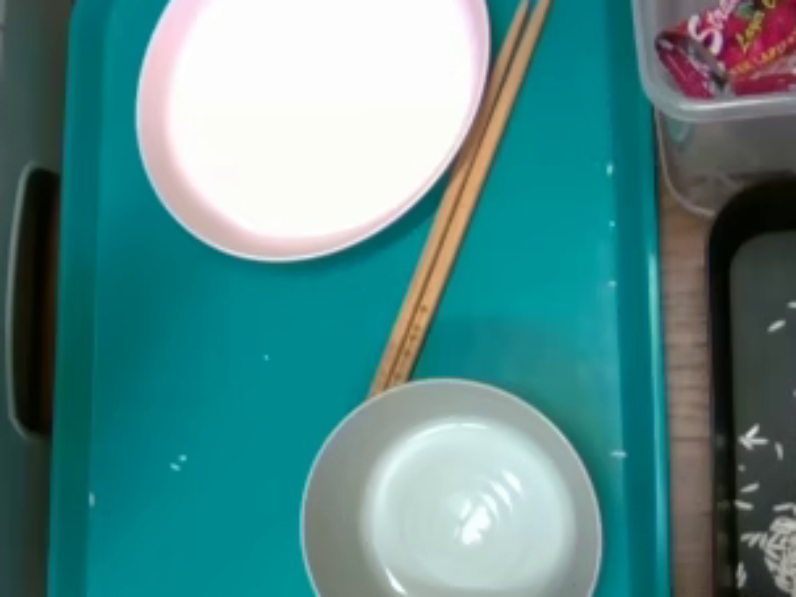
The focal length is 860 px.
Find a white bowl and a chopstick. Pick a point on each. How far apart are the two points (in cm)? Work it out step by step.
White bowl: at (453, 519), depth ≈ 37.7 cm
Chopstick: at (518, 48), depth ≈ 39.0 cm
Gap in the image plane ≈ 21.6 cm
Depth gap = 39.0 − 37.7 = 1.3 cm
Distance = √(gap in the image plane² + depth gap²) = √(21.6² + 1.3²) = 21.6 cm
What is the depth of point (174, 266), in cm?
45.8
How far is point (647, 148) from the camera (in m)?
0.35
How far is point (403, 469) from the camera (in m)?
0.39
